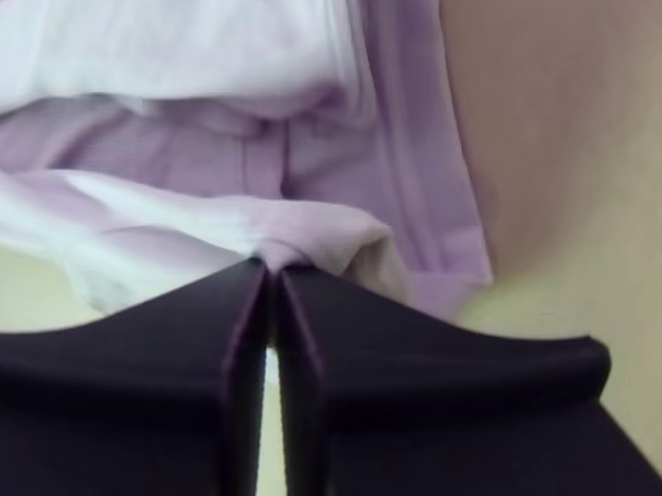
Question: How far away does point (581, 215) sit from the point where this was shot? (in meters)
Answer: ~0.159 m.

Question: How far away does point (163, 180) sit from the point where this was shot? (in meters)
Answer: ~0.216 m.

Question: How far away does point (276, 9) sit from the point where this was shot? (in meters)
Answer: ~0.149 m.

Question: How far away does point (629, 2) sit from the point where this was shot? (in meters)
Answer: ~0.122 m.

